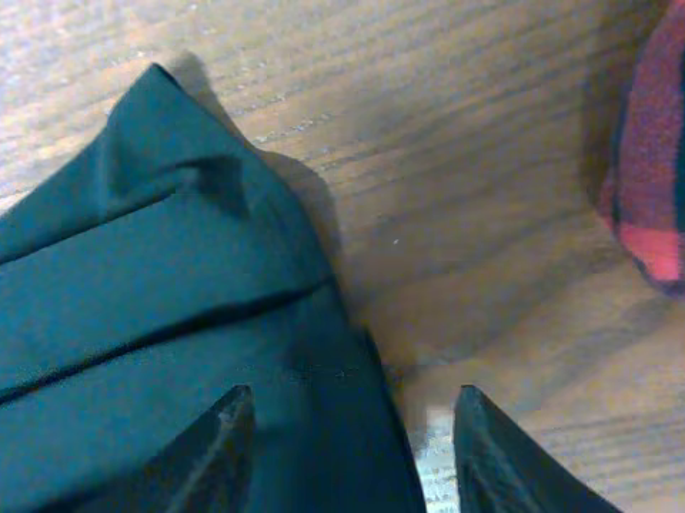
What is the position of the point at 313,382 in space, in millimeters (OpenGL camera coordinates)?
(-9, -37, -138)

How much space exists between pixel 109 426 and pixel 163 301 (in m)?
0.044

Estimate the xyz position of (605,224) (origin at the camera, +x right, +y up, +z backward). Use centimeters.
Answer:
(7.5, 0.9, -12.9)

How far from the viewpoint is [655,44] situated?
0.346 feet

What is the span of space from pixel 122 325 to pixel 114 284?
14mm

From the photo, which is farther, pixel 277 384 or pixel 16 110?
pixel 16 110

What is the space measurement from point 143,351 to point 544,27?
6.28 inches

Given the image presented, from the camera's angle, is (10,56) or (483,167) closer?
(483,167)

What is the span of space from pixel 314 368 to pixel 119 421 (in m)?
0.066

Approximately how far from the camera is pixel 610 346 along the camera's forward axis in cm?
12.6

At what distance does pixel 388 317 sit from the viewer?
0.451 feet

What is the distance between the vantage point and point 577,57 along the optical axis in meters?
0.134

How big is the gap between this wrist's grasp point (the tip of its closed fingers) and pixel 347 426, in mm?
43

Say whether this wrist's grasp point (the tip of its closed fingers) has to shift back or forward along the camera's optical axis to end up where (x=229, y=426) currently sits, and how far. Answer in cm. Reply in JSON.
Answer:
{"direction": "back", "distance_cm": 1.8}

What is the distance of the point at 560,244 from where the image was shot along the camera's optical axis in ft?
0.428

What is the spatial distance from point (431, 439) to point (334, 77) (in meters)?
0.114

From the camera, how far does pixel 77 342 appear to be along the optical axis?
0.502 ft

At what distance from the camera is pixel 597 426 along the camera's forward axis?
0.409ft

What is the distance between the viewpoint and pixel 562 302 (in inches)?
5.08

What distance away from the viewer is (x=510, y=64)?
138 millimetres

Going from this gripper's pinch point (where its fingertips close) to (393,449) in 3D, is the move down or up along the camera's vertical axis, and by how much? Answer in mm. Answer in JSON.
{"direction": "down", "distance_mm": 21}

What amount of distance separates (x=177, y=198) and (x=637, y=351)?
0.142 m

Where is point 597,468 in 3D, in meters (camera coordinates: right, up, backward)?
(0.070, -0.058, -0.124)

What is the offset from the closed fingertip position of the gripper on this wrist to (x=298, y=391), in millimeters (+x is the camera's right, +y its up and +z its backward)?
(-15, -6, -43)

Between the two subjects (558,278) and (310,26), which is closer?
(558,278)
